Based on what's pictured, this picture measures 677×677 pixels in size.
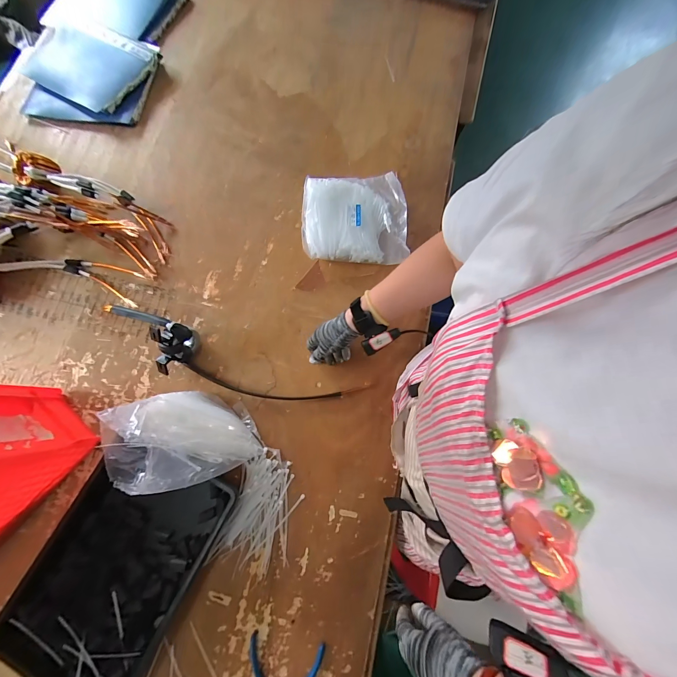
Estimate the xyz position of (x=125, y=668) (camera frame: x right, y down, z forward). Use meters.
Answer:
(-0.331, 0.513, 0.471)

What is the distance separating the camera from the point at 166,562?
528 mm

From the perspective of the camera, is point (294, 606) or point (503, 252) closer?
point (503, 252)

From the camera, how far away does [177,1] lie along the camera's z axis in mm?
843

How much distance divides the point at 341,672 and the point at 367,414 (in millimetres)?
415

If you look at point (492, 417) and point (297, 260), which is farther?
point (297, 260)

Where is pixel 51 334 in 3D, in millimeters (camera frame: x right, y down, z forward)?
(-622, -8, 658)

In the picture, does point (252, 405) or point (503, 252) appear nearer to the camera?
point (503, 252)

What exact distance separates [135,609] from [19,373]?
1.681 feet

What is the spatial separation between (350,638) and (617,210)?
0.685 metres

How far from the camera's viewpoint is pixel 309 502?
0.564m

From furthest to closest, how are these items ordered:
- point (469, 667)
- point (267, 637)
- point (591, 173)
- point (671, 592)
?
point (267, 637) → point (469, 667) → point (591, 173) → point (671, 592)

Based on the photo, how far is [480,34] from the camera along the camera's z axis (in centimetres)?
77.2

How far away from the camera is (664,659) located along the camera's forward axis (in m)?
0.125

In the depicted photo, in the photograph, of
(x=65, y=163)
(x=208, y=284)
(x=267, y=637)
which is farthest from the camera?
(x=65, y=163)

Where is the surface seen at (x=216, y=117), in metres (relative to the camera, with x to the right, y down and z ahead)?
(-0.319, -0.579, 0.792)

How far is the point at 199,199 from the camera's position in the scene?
720 mm

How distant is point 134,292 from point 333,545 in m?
0.660

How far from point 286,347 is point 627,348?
552mm

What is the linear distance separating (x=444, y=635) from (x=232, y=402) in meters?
0.478

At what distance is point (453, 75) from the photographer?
0.830 meters

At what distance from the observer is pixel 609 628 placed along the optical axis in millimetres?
139

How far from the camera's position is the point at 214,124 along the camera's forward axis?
0.789 meters
